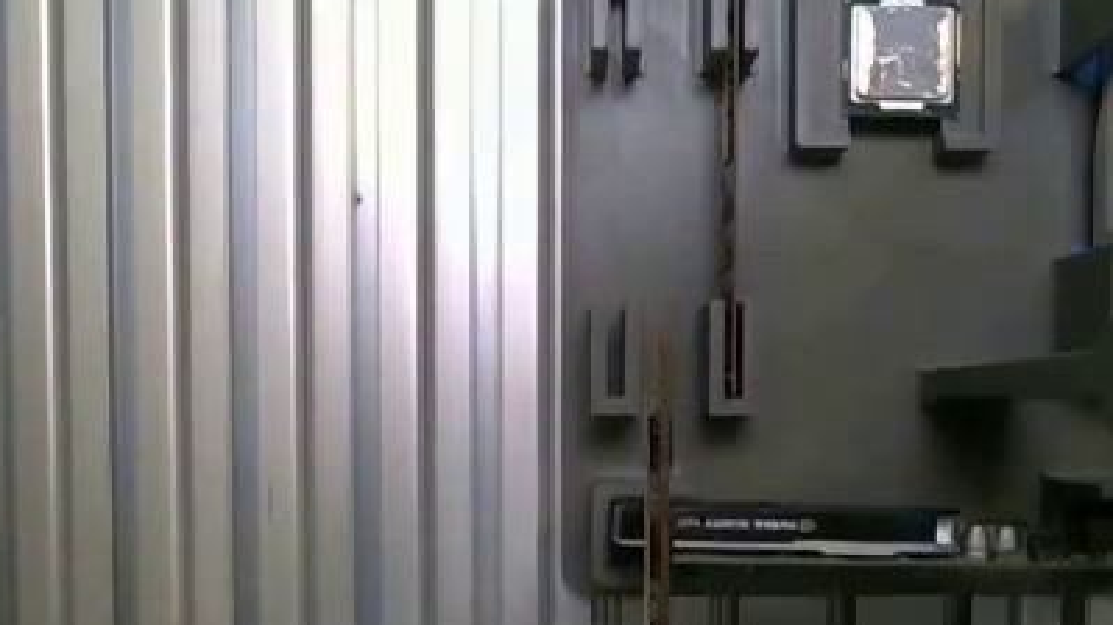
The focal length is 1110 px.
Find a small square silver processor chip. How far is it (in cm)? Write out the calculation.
Pixel: (899, 34)
Edges: (846, 55), (955, 55)
Apparent span = 955 - 846 = 109 px
True span ~ 3.4 cm
Depth = focal length * true span / apparent span = 1110 * 3.4 / 109 = 34.6 cm
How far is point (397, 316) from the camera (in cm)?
35.8
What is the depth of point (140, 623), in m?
0.360
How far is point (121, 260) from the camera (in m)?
0.355
